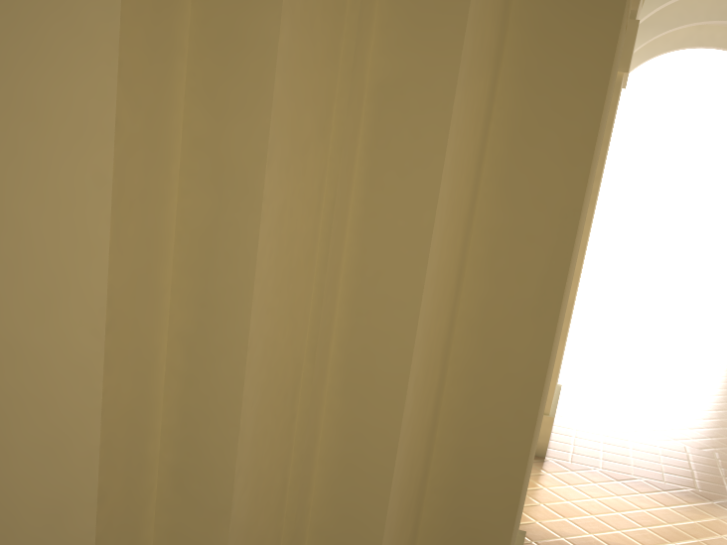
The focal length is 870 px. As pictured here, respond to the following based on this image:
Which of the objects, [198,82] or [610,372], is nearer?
[198,82]

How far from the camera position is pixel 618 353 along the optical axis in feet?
47.5

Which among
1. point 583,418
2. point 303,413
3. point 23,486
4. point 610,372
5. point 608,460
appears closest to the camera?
point 23,486

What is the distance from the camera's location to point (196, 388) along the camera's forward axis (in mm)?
2541

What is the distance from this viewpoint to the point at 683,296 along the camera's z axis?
23.9m

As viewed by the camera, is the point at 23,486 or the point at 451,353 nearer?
the point at 23,486

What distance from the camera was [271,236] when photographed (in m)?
2.54

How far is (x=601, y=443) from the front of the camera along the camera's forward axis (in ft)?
30.5

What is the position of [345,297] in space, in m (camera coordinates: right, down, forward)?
(-0.07, 0.09, 3.19)

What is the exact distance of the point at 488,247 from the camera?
404cm

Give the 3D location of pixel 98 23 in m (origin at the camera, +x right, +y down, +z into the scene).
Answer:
(-0.61, -0.57, 2.12)

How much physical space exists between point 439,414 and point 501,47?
1625mm

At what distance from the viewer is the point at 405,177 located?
310 centimetres

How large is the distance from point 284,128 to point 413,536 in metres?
2.32

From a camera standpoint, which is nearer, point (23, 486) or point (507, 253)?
point (23, 486)

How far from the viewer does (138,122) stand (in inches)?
88.3

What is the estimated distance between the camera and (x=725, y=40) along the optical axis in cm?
2333

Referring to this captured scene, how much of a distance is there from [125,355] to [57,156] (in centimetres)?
53

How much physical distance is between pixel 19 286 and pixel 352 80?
49.4 inches

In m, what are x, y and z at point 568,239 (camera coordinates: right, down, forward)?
(0.90, -0.13, 3.95)

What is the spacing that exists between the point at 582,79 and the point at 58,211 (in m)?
2.45

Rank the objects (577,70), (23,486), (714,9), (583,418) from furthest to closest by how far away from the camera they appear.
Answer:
(714,9), (583,418), (577,70), (23,486)

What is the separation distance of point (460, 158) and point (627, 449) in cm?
674
